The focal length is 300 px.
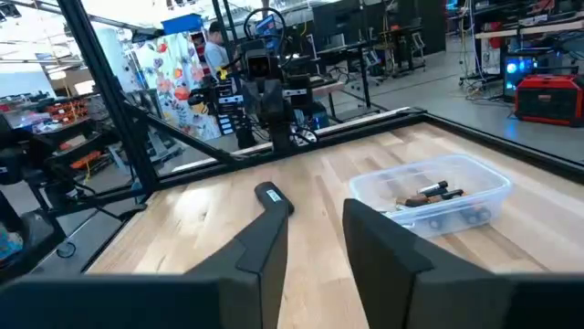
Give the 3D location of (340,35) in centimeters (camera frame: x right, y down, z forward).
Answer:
(58.7, -153.0, 351.1)

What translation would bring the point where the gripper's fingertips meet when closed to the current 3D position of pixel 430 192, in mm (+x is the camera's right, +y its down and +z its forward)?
(181, 19, 300)

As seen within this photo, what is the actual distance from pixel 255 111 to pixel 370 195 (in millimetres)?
249

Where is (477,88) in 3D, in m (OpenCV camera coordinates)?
(2.181, -0.897, 3.458)

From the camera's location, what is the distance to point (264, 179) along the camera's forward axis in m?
0.657

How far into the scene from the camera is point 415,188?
0.460 metres

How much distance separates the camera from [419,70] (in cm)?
460.7

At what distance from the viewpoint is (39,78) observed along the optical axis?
3.612 m

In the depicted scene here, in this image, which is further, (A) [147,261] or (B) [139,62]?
(B) [139,62]

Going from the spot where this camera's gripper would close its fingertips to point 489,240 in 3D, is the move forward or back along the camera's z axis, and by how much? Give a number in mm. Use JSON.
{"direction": "forward", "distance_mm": 209}

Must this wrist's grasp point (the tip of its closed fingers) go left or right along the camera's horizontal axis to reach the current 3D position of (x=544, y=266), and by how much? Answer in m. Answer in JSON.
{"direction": "right", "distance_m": 0.222}

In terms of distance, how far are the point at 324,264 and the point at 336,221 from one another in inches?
3.60

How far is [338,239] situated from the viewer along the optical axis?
38.4 centimetres

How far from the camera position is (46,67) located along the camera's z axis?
11.932 ft

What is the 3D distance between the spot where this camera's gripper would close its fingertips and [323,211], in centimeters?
36.1

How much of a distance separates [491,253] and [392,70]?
4.649 meters

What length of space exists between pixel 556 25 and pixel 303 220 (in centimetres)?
288.6

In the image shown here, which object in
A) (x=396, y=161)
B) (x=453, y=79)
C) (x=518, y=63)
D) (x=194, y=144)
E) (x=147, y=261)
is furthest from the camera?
(x=453, y=79)

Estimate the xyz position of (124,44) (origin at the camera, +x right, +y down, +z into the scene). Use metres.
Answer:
(-2.140, -1.550, 3.805)

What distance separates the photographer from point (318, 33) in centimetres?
337.0

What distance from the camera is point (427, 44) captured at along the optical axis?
431.4 cm

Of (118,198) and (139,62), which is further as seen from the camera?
(139,62)

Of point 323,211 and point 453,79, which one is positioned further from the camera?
point 453,79

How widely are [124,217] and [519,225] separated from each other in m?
0.711

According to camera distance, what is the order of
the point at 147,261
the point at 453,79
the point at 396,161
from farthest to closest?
the point at 453,79
the point at 396,161
the point at 147,261

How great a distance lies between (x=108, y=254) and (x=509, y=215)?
606 mm

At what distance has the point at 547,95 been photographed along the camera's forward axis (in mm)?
2318
